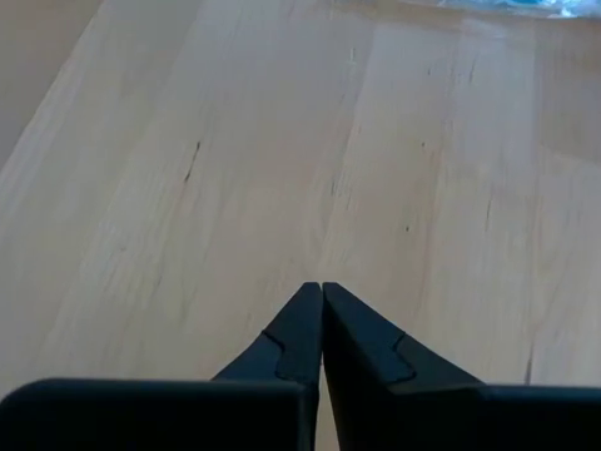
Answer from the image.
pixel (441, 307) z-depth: 7 in
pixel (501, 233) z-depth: 8 in
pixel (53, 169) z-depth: 7 in
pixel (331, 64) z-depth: 8 in
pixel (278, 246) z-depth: 7 in
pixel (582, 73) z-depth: 10 in
